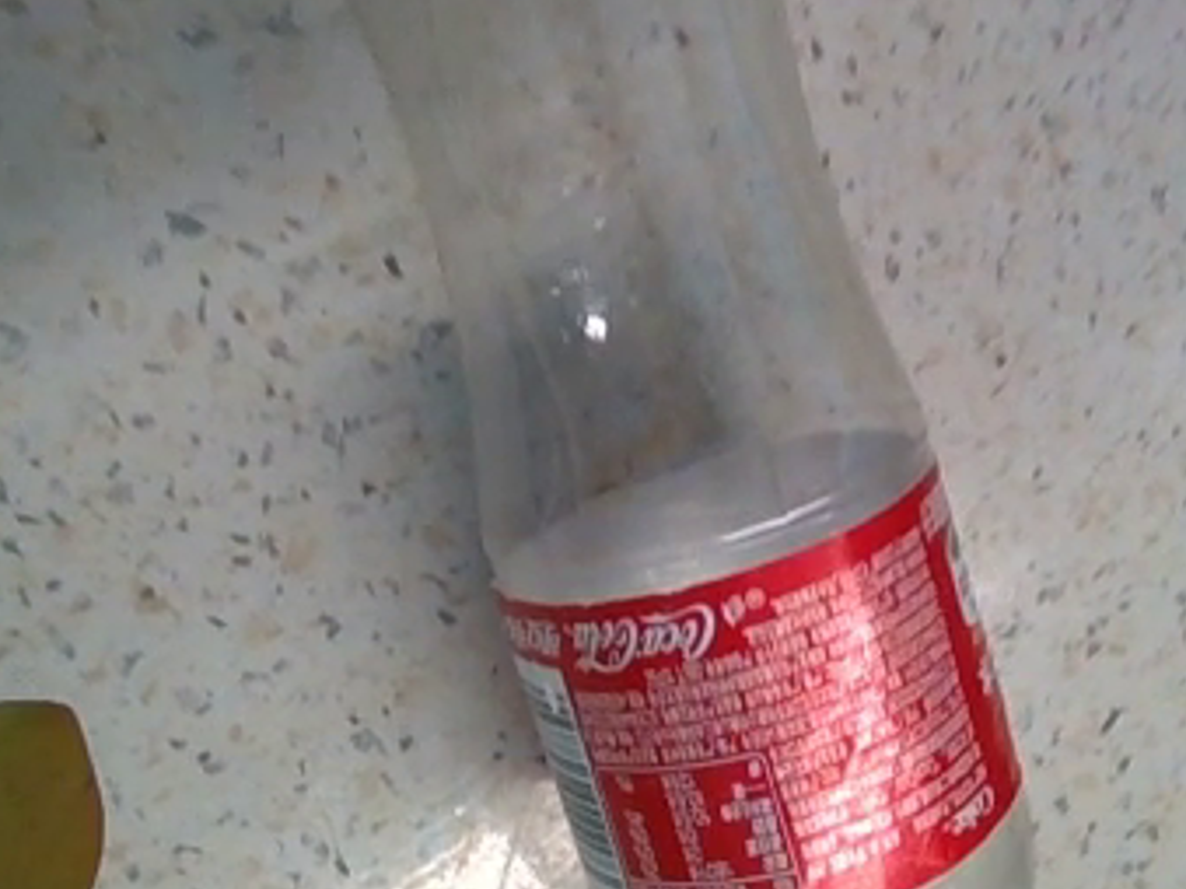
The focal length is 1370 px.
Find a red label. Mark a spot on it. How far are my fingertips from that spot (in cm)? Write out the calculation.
Where the fingertips would meet: pixel (721, 785), depth ≈ 9.3 cm
Red label: pixel (778, 740), depth ≈ 15.9 cm
Forward = object depth − fingertip depth = 15.9 − 9.3 = 6.6 cm
Right of the fingertips ≈ 0.8 cm
Down from the fingertips ≈ 1.9 cm
Straight-line distance = √(forward² + right² + down²) = √(6.6² + 0.8² + 1.9²) = 6.9 cm
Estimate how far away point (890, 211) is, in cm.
23.5
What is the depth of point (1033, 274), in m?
0.247
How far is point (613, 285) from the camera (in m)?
0.178
